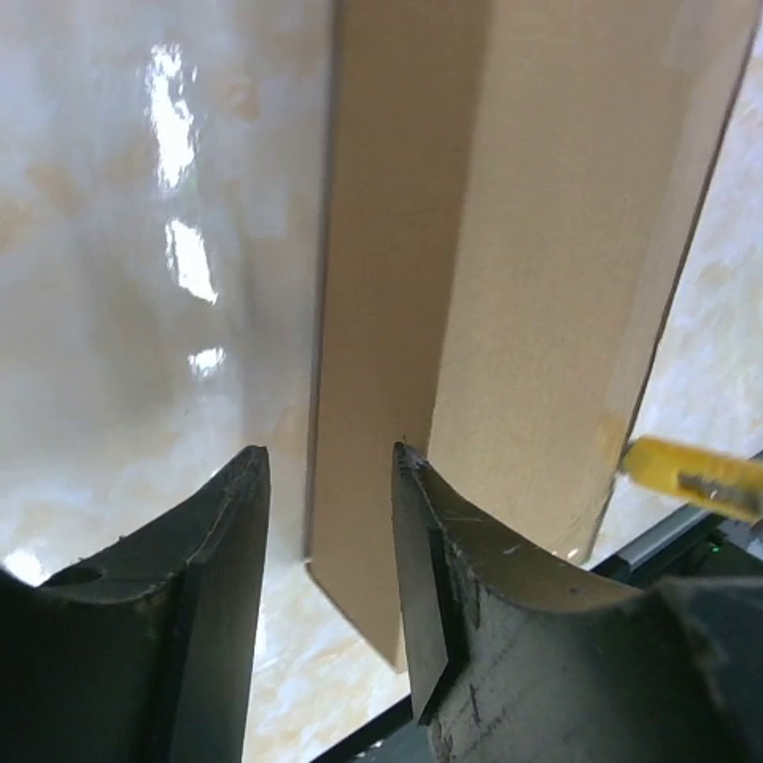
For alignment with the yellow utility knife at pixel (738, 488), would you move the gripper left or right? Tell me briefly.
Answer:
Hmm, right.
